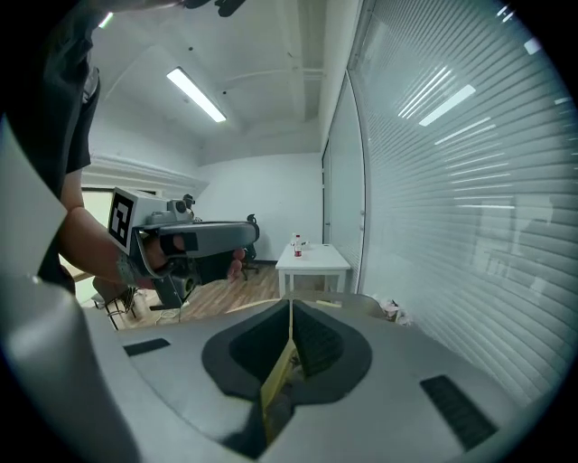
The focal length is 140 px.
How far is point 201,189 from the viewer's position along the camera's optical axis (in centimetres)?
306.7

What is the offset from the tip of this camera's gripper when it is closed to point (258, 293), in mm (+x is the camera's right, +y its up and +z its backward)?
(-450, -867, -1860)

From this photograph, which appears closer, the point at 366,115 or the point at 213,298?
the point at 366,115

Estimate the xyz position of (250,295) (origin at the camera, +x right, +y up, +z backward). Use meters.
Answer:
(-0.567, -0.926, -1.902)

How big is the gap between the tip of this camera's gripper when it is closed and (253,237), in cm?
6.8

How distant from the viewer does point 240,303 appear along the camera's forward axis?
5.588ft

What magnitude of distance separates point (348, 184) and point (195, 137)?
3.81 meters

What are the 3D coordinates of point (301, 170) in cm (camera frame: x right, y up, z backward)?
(26.1, 131.4, -273.1)

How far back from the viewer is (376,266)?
656mm

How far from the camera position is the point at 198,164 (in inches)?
116.90

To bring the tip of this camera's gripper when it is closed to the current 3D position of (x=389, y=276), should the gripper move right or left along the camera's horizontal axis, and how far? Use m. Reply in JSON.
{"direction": "right", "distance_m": 0.462}

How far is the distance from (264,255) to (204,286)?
1402 mm

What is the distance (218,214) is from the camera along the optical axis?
3.08m

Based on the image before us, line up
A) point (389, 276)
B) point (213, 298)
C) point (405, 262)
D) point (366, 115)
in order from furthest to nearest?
point (213, 298) → point (366, 115) → point (389, 276) → point (405, 262)

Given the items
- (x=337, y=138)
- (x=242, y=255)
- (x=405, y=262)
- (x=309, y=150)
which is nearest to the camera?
(x=242, y=255)

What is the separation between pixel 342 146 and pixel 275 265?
2.59m

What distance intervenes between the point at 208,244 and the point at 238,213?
311.5 cm

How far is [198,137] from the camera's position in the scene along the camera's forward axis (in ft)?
8.86

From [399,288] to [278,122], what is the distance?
3.59 m

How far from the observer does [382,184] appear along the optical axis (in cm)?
58.3

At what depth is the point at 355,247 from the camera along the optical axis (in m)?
0.95

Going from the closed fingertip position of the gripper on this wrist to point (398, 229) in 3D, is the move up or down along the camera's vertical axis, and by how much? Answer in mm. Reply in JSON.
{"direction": "up", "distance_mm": 68}

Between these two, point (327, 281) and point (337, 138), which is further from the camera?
point (327, 281)

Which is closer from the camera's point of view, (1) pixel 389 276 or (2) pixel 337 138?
(1) pixel 389 276

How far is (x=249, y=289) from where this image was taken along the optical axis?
6.717 ft

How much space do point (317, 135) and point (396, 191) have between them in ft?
9.48

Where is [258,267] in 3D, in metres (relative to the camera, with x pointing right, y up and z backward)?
(-0.656, -0.748, -2.914)
